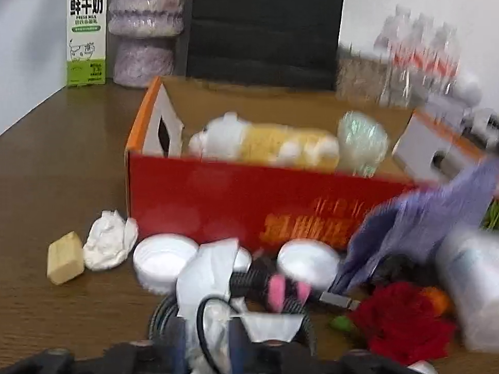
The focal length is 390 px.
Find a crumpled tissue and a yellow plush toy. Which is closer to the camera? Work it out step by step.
Crumpled tissue: at (110, 238), depth ~ 23.7 cm
Yellow plush toy: at (272, 143), depth ~ 30.4 cm
Depths: 23.7 < 30.4
Closer: crumpled tissue
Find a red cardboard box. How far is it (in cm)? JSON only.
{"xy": [242, 200], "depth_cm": 23.7}
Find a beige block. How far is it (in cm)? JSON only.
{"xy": [65, 256], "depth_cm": 22.7}
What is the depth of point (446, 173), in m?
0.36
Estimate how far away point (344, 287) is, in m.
0.23
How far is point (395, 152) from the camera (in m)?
0.46
